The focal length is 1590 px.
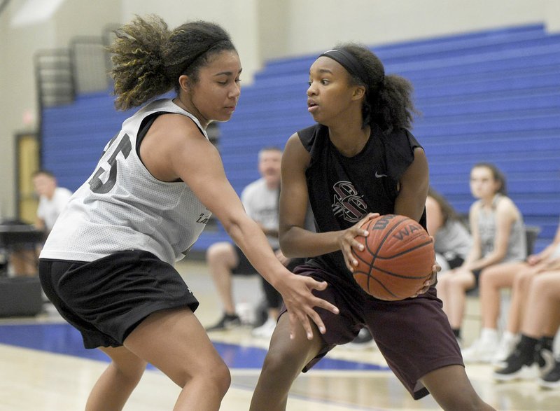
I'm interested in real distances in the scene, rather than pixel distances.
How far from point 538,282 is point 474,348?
1711mm

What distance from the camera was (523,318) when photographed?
1042 centimetres

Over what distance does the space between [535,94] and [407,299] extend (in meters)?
10.2

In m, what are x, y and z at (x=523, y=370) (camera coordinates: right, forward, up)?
(1.50, 9.76, -1.02)

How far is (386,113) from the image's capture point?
17.8 ft

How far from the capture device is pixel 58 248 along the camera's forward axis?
491 cm

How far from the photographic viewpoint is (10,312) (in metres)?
15.1

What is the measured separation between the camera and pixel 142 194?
4.84 metres

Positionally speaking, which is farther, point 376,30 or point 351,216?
point 376,30

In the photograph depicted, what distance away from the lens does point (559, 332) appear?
11.5 meters

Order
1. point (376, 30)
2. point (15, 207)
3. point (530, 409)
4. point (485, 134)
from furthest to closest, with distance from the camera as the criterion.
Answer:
point (15, 207) > point (376, 30) > point (485, 134) > point (530, 409)

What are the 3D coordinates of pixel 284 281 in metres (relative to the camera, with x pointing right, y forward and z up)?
(0.01, 4.38, -0.21)

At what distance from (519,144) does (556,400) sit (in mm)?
6918

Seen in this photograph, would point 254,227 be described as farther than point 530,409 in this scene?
No

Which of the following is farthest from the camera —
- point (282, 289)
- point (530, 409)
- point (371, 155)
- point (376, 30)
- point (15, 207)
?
point (15, 207)

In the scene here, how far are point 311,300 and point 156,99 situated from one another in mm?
1200

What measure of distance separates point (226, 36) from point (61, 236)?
2.73ft

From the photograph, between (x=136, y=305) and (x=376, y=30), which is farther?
(x=376, y=30)

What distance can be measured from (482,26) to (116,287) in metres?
14.1

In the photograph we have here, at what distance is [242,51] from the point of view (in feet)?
74.5

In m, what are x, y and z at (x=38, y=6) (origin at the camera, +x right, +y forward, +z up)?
(-4.57, 30.01, 3.76)

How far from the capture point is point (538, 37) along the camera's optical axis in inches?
614

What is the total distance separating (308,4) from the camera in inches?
882
